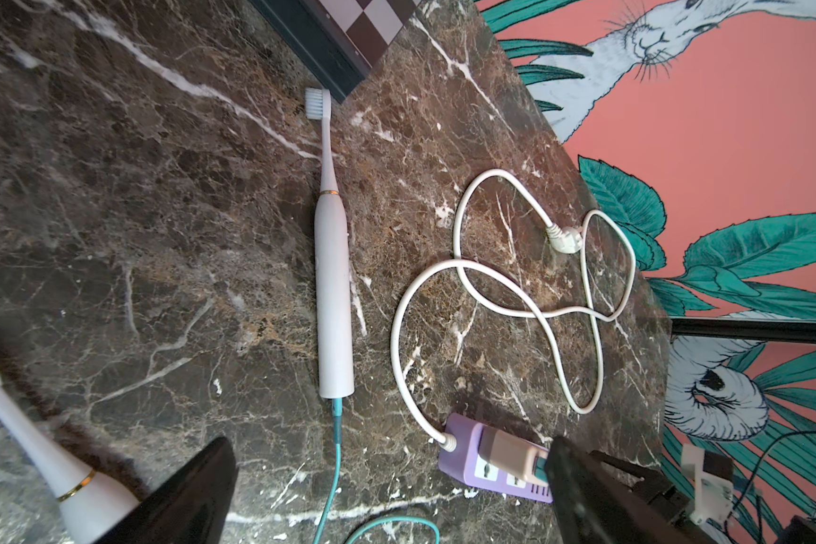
**Along the approach axis, how far is the purple power strip ahead of the jaws?**
Ignoring sideways offset, the purple power strip is ahead of the fingertips along the tool axis by 11.4 centimeters.

**The gripper needs to line up with the purple power strip; what side-to-side move does that take?**
The left/right gap between the gripper fingers and the purple power strip measures 6.3 centimeters to the right.

**In the tool frame, what's the up-or-down component of the offset to the purple power strip from the tool axis?**
In the end effector frame, the vertical misalignment between the approach axis and the purple power strip is 17.5 centimeters down.

